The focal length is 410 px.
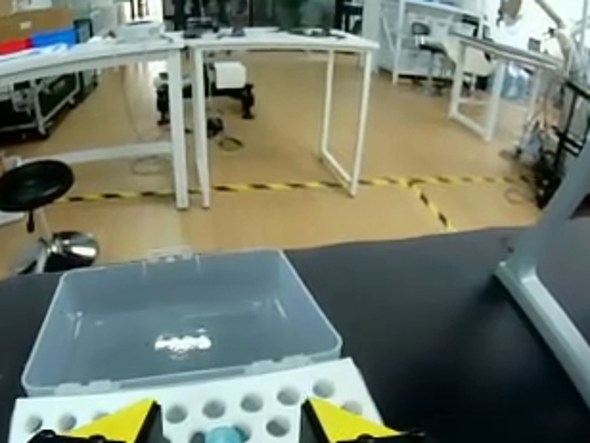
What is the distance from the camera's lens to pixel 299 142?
8.332 ft

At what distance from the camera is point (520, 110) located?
3.987m

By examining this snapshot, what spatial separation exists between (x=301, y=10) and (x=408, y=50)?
190.6cm

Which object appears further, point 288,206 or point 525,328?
point 288,206

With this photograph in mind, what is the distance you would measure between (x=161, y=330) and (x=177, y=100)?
1483 millimetres

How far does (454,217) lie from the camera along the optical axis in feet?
6.335

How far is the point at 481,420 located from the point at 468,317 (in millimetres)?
84

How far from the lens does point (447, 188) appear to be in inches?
85.66

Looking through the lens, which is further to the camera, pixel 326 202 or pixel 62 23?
pixel 62 23

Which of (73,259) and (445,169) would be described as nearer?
(73,259)

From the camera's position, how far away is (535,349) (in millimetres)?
241

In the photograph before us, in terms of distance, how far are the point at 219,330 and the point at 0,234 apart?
1824 millimetres

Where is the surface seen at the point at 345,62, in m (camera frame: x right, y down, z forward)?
(0.694, -2.015, 4.895)

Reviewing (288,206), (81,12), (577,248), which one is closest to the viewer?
(577,248)

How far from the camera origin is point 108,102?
3.176 m

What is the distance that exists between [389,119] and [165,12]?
3.508 meters

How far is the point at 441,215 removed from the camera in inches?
76.13

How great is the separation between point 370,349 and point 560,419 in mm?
138

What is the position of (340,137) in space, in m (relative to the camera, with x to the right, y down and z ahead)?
(0.306, -0.555, 2.650)

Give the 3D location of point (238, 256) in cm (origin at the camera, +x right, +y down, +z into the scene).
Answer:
(-3.3, 2.0, 23.8)

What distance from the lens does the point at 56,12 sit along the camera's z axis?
2333 mm

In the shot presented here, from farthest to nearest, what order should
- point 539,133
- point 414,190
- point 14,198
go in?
point 539,133 → point 414,190 → point 14,198

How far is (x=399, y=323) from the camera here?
255 mm
